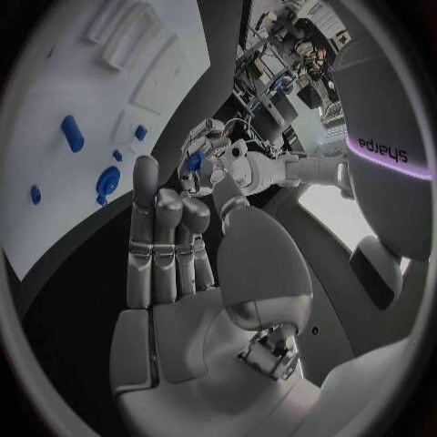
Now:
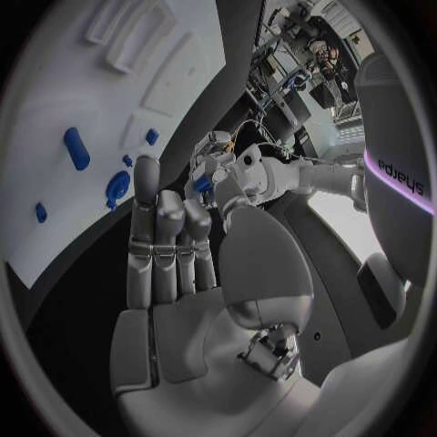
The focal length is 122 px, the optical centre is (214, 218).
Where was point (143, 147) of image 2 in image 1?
[133, 144]
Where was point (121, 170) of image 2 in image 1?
[111, 165]
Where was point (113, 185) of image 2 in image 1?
[103, 180]
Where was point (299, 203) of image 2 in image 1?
[290, 202]
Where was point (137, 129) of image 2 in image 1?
[127, 125]
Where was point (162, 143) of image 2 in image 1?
[150, 140]
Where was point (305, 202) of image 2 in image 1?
[296, 201]
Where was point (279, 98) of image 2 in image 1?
[266, 100]
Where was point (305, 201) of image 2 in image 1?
[295, 200]
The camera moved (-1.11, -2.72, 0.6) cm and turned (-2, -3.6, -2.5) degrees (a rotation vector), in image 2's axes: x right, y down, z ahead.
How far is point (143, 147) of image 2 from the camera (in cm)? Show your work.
Same point in image 1: (133, 144)
Lens distortion: too large to triangulate
Depth ≈ 21.4 cm
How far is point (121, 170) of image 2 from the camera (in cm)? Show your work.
Same point in image 1: (111, 165)
Lens distortion: too large to triangulate
Depth ≈ 19.6 cm
